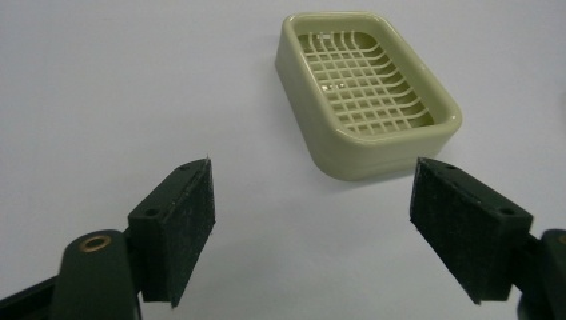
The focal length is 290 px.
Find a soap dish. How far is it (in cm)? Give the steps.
Location: (363, 90)
Endpoints: (295, 115), (423, 63)
Size in the image = sqrt((423 - 295)^2 + (115 - 63)^2) = 138 px
Physical size: about 9.0 cm
Depth = focal length * physical size / size in the image = 290 * 9.0 / 138 = 18.9 cm
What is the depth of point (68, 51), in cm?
20.1
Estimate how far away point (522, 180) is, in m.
0.186
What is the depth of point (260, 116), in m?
0.189
